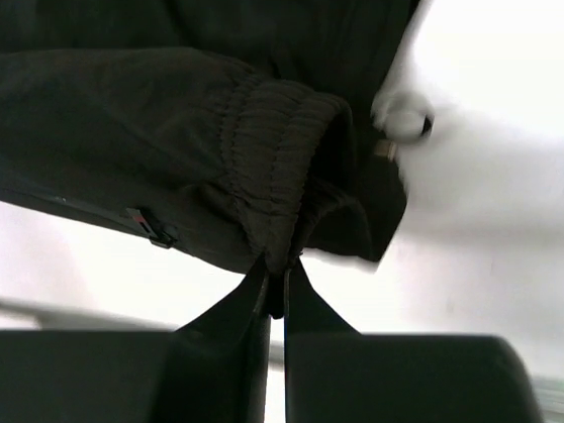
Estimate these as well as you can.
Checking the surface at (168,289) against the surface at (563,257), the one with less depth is the surface at (563,257).
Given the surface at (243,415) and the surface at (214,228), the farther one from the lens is the surface at (214,228).
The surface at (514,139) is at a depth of 0.23 m.
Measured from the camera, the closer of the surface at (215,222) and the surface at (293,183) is the surface at (293,183).
